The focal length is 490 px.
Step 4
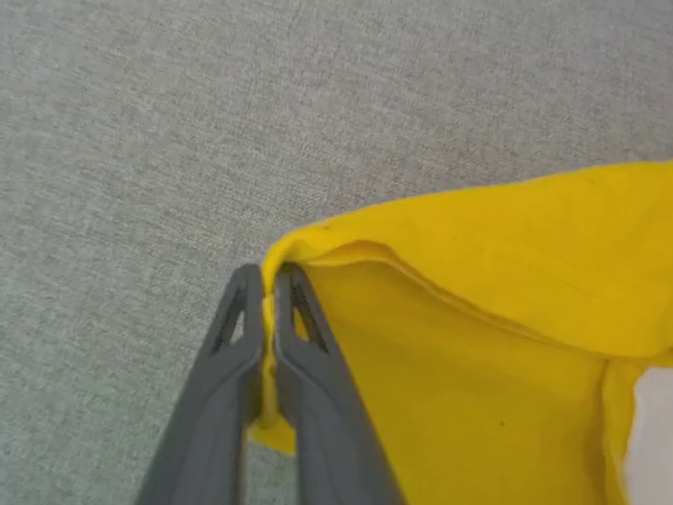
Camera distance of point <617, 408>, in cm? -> 12.6
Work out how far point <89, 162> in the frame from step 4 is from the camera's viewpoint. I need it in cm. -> 12.9
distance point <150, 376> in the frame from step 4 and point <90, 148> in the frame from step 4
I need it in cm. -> 6.4
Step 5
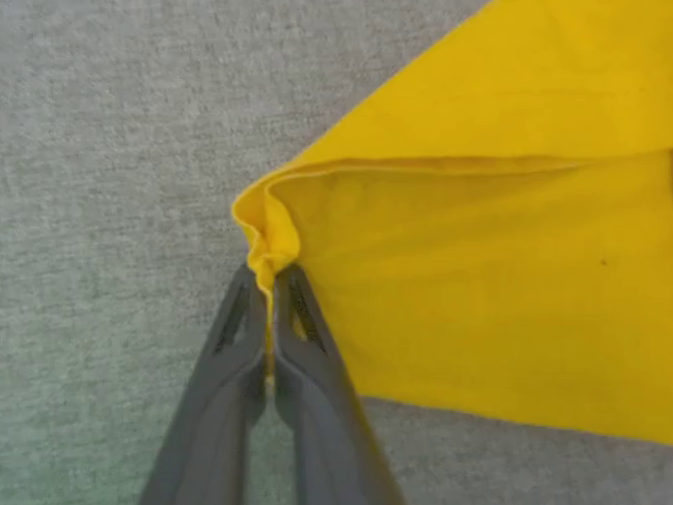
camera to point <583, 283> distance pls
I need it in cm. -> 10.8
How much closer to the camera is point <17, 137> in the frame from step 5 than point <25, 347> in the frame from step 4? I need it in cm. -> 2.4
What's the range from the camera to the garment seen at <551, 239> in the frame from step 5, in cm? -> 10.7
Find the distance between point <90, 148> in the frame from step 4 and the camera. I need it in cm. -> 13.0
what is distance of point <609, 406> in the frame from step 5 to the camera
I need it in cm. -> 10.8
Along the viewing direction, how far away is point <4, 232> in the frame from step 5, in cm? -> 8.8
